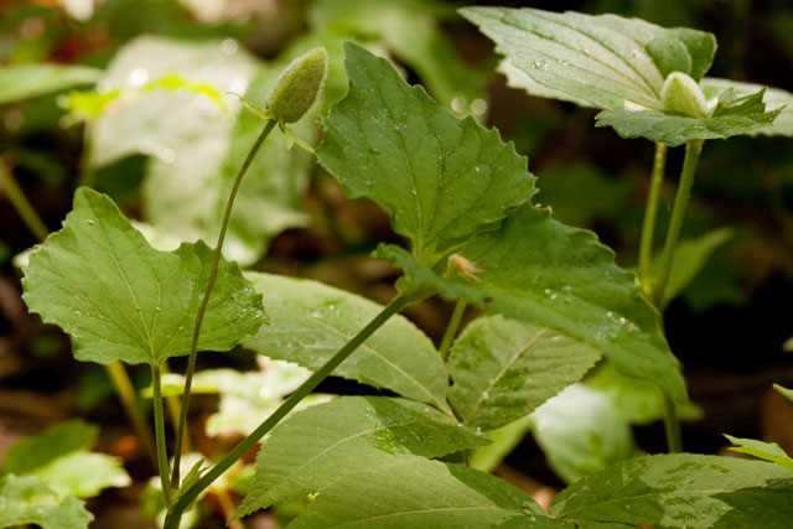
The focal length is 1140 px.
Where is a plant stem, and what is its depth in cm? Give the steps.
Position in the image: (206, 297)
Edges: (171, 483), (270, 119)
Apparent span = √((270 − 171)² + (483 − 119)²) = 377 px
Actual span ≈ 6.4 cm
Depth = focal length × actual span / apparent span = 1140 × 6.4 / 377 = 19.4 cm
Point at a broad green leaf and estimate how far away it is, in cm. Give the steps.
Position in the image: (559, 290)
Edges: (381, 248), (675, 359)
Apparent span = √((675 − 381)² + (359 − 248)²) = 314 px
Actual span ≈ 4.9 cm
Depth = focal length × actual span / apparent span = 1140 × 4.9 / 314 = 17.8 cm
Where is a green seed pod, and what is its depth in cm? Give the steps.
Position in the image: (297, 86)
Edges: (276, 118), (324, 48)
Apparent span = √((324 − 276)² + (118 − 48)²) = 85 px
Actual span ≈ 1.4 cm
Depth = focal length × actual span / apparent span = 1140 × 1.4 / 85 = 18.8 cm
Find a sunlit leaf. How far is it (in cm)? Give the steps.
Position in the image: (133, 290)
Edges: (31, 260), (257, 327)
Apparent span = √((257 − 31)² + (327 − 260)²) = 236 px
Actual span ≈ 4.0 cm
Depth = focal length × actual span / apparent span = 1140 × 4.0 / 236 = 19.3 cm
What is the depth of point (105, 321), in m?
0.191
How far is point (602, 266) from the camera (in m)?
0.179
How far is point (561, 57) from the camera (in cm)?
21.0
